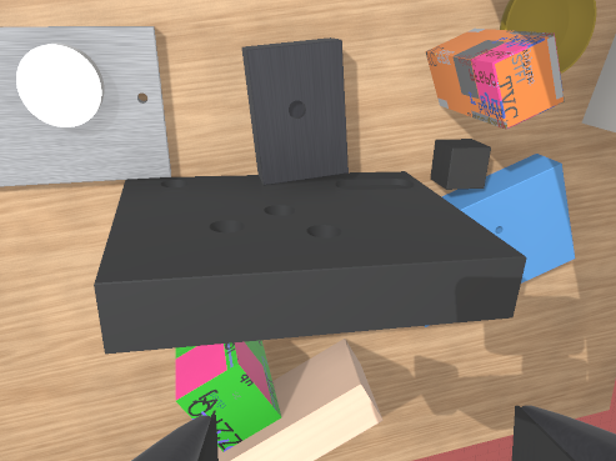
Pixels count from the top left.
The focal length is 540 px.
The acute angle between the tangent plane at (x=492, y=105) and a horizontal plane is 90°.
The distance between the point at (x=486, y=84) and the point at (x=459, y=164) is 3 inches.
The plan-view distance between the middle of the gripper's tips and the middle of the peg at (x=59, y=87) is 4 inches.
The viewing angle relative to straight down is 24°.
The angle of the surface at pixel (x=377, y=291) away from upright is 90°.
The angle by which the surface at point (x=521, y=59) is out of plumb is 89°.
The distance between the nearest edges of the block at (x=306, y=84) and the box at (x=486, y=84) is 2 inches.
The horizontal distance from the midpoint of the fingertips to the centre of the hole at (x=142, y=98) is 3 inches.
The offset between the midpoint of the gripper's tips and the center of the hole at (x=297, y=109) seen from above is 2 inches.
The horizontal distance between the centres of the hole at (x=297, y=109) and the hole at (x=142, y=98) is 3 inches.
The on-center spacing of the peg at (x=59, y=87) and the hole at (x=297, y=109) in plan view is 5 inches.
